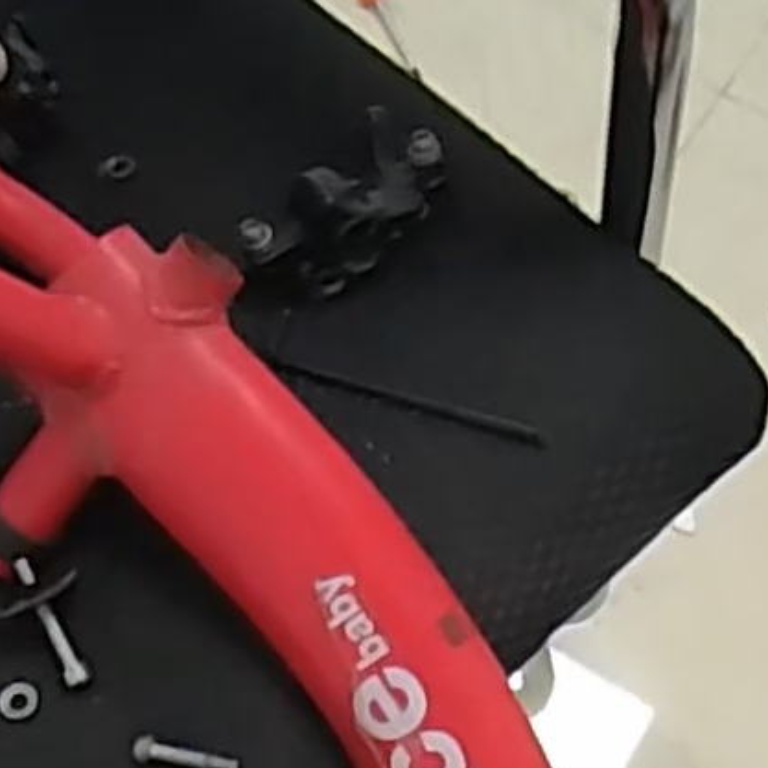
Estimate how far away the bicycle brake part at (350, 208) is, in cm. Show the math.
Edge pixels: (257, 277), (429, 127)
Real size ~ 8.6 cm
Size in pixels = sqrt((429 - 257)**2 + (277 - 127)**2) = 228 px
Focal length ~ 1320 px
Distance from the camera = focal length * real size / size in pixels = 1320 * 8.6 / 228 = 49.8 cm
